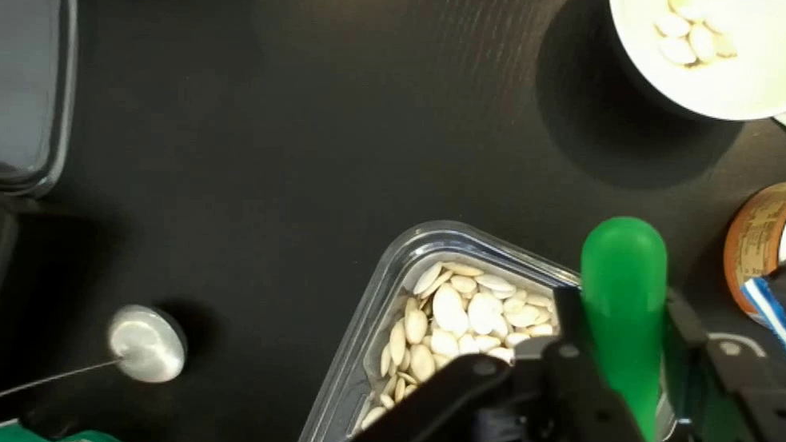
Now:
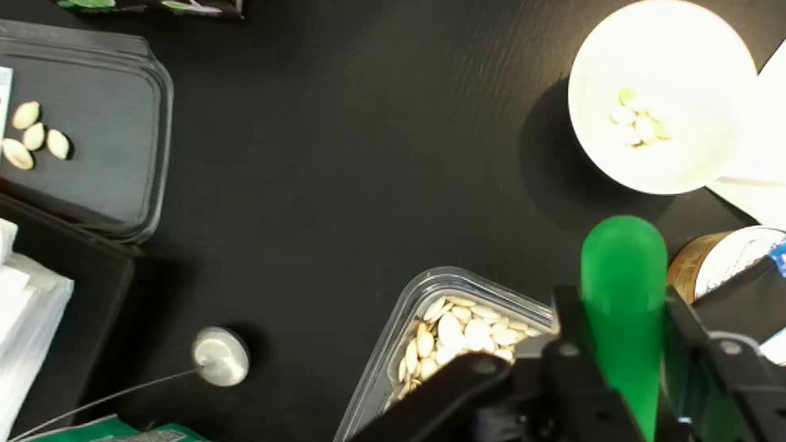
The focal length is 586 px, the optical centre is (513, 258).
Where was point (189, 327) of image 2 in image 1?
[108, 306]
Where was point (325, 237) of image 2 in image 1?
[284, 189]
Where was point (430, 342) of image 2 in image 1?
[422, 323]
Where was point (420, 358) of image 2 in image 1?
[409, 345]
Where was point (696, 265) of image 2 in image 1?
[778, 219]
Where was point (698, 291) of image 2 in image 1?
[783, 253]
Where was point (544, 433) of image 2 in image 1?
on the gripper
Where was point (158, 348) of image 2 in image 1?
[70, 334]
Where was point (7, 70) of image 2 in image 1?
out of view
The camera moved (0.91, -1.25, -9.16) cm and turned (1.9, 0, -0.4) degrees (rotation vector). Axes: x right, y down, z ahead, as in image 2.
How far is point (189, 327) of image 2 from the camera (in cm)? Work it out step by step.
Same point in image 1: (108, 306)
Lens distortion: small
Corrected for the turn = (108, 306) rotated by (-1.9, 0, 0.4) degrees = (106, 323)
Disparity in x = 106 - 189 = -83 px
Pixels from centre = 106 - 513 = -407 px
Depth = (focal length * move right - pixels from centre * move ahead) / disparity = (586 * 0.91 - (-407) * (-9.16)) / (-83) = (533.26 - 3728.12) / (-83) = -3194.86 / (-83) = 38.5 cm
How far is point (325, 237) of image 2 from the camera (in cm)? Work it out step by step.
Same point in image 1: (284, 189)
Lens distortion: small
Corrected for the turn = (284, 189) rotated by (-1.9, 0, 0.4) degrees = (285, 207)
Disparity in x = 285 - 325 = -40 px
Pixels from centre = 285 - 513 = -228 px
Depth = (focal length * move right - pixels from centre * move ahead) / disparity = (586 * 0.91 - (-228) * (-9.16)) / (-40) = (533.26 - 2088.48) / (-40) = -1555.22 / (-40) = 38.9 cm
